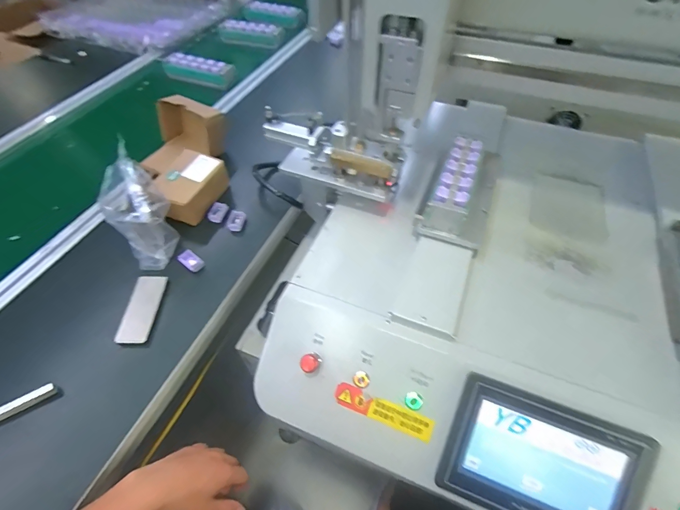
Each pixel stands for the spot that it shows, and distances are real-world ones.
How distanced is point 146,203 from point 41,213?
492 millimetres

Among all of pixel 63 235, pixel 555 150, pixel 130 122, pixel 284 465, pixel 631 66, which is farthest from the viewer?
pixel 284 465

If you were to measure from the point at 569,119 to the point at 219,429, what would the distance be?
4.103ft

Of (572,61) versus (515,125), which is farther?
(515,125)

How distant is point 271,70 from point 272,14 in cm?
33.2

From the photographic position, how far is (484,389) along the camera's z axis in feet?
1.38

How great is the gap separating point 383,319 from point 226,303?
25.1 cm

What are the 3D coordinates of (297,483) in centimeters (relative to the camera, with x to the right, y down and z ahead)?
(-12.6, 68.3, 106.4)

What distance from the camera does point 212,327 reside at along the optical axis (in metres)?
0.54

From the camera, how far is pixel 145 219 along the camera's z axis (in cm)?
50.4

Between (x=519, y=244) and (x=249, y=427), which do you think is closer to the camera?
(x=519, y=244)

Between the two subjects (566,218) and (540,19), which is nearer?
(540,19)

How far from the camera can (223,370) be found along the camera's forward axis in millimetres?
1077

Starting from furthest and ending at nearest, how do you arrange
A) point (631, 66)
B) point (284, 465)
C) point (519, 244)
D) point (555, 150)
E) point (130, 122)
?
1. point (284, 465)
2. point (130, 122)
3. point (555, 150)
4. point (519, 244)
5. point (631, 66)

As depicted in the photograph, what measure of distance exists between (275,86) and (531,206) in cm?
74.7

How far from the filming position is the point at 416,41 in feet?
1.29

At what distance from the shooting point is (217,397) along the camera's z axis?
3.537 ft

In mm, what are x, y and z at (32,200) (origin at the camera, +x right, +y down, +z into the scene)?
(-680, -120, 788)

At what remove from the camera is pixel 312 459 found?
107.8 cm

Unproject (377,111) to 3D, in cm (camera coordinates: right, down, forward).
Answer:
(4.9, -19.0, 47.2)

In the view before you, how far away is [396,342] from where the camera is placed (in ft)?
1.52

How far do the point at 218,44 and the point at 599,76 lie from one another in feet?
3.52

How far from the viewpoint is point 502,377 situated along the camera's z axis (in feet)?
1.44
